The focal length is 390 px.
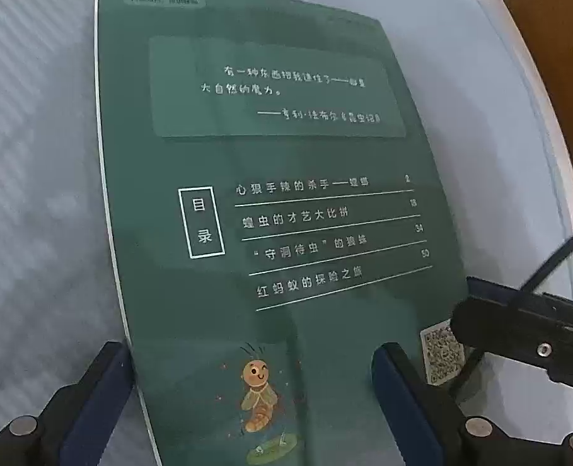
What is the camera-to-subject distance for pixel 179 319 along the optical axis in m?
0.13

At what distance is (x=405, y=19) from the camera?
25.7 cm

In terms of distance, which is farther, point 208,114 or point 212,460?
point 208,114

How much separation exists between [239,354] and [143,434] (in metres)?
0.05

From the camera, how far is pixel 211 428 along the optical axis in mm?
129

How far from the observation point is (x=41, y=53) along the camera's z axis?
0.421 ft

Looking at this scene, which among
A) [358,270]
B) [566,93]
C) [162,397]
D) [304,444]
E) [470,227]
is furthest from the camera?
[566,93]

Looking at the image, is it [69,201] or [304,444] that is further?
[304,444]

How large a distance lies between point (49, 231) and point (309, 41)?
161 millimetres

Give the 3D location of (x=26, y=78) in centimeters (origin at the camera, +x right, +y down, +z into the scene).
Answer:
(-10.5, -6.5, 12.4)

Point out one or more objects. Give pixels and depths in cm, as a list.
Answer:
- thin green book (273, 228): 15.8 cm

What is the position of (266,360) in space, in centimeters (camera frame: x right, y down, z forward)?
(-0.7, 4.9, 14.5)

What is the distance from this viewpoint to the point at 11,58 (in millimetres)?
122

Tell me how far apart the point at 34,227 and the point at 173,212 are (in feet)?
0.17

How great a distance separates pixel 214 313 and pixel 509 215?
9.54 inches

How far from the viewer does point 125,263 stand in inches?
5.03

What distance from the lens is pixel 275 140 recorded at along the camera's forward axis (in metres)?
0.17

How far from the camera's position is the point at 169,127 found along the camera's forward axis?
146 millimetres
